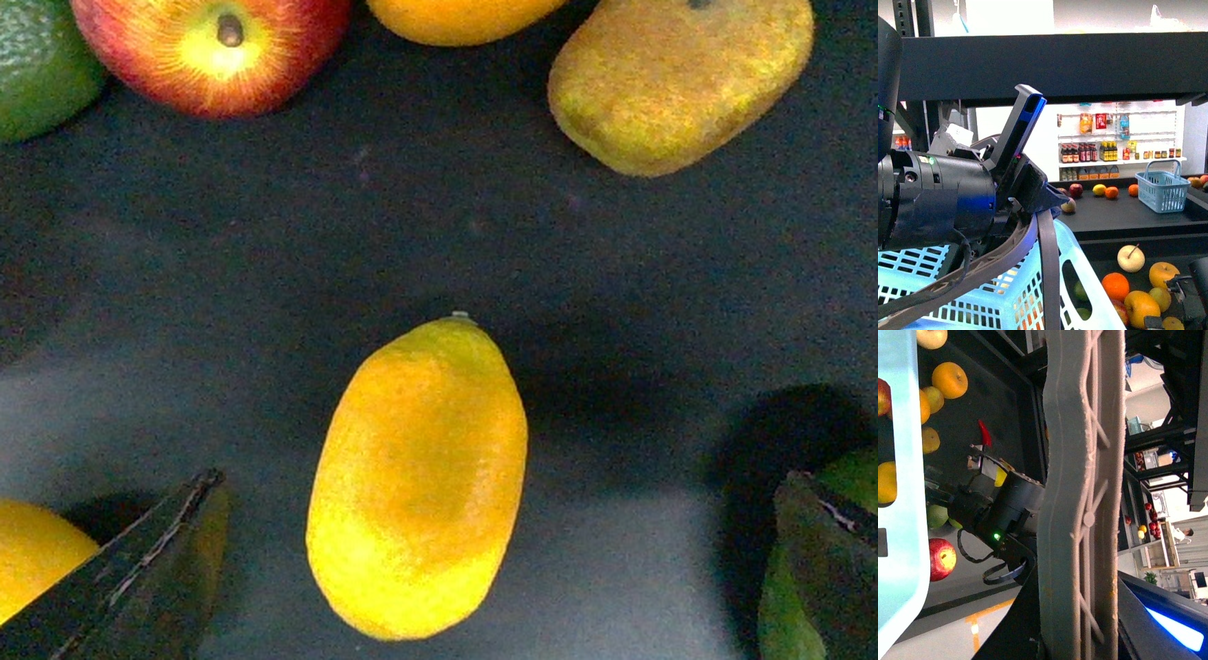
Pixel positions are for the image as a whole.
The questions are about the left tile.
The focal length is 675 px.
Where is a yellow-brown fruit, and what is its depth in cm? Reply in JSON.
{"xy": [677, 48], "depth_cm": 17.4}
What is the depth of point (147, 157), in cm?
22.9
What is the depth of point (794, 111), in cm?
20.5
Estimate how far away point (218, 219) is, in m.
0.22
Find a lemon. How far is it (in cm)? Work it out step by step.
Position in the image: (419, 474)
Endpoints: (381, 638), (461, 313)
Size in pixels = √((461 - 381)² + (638 - 313)²) = 335 px
True size ≈ 8.5 cm
Depth = focal length · true size / size in pixels = 675 · 8.5 / 335 = 17.1 cm
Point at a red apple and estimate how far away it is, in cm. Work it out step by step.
Position in the image: (210, 16)
Endpoints: (76, 24), (348, 24)
Size in pixels = 348 - 76 = 272 px
True size ≈ 7.5 cm
Depth = focal length · true size / size in pixels = 675 · 7.5 / 272 = 18.6 cm
